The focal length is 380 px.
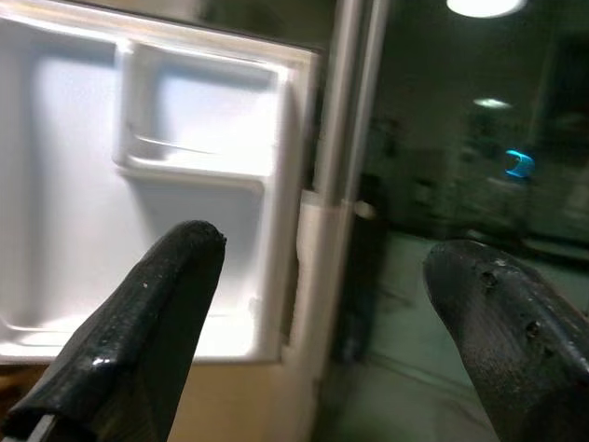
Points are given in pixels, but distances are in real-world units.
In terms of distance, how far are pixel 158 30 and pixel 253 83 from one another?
118 mm

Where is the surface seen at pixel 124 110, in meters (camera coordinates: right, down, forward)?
(-0.180, -0.117, 0.400)

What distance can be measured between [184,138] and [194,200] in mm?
77

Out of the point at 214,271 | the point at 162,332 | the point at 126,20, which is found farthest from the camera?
the point at 126,20

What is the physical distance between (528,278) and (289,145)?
15.19 inches

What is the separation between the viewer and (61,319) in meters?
0.48

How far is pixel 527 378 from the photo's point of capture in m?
0.07

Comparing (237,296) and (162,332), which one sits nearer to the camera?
(162,332)

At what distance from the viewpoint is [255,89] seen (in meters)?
0.46

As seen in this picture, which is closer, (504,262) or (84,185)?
(504,262)

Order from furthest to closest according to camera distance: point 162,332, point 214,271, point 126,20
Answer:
point 126,20 → point 214,271 → point 162,332

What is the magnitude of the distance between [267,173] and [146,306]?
0.40 metres

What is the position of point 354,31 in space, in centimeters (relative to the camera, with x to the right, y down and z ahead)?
(16.0, -50.4, 99.7)

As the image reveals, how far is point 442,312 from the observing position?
0.09 m

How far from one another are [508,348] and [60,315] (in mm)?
538

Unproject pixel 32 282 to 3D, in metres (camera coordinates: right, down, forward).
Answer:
(-0.322, 0.075, 0.467)

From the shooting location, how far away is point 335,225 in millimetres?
1053

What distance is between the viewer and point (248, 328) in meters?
0.48

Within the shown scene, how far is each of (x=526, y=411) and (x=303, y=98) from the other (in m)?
0.41

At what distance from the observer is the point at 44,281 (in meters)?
0.47

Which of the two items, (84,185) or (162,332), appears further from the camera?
(84,185)

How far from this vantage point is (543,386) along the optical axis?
62 millimetres

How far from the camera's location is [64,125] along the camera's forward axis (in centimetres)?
43.7
